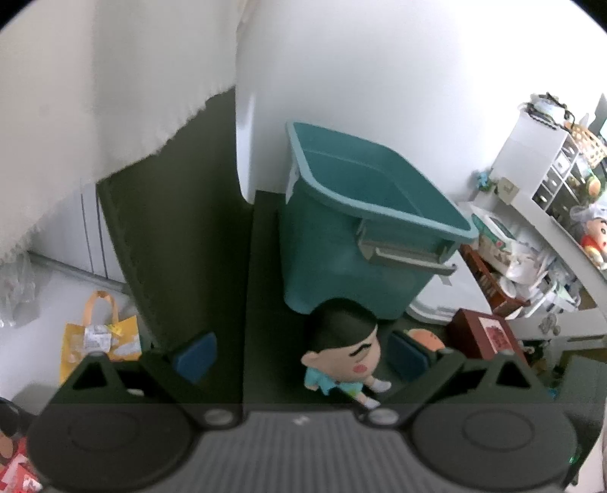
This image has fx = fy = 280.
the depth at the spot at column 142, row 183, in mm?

100

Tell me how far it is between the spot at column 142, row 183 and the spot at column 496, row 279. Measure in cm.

53.6

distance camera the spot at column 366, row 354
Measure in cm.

19.0

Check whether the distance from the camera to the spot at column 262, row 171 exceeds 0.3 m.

yep

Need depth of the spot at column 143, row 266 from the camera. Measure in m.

0.109

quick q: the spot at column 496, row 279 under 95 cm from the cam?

yep

